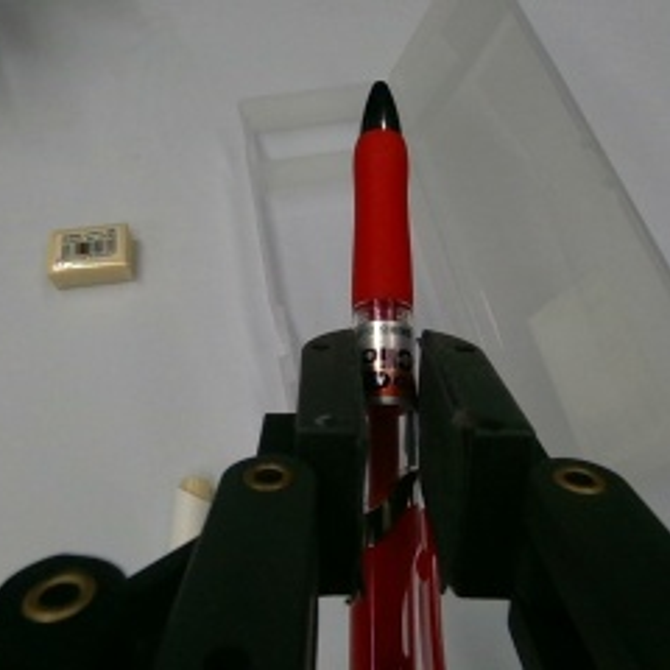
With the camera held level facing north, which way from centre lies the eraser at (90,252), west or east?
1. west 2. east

1.

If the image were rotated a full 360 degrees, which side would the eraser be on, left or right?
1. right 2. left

2.

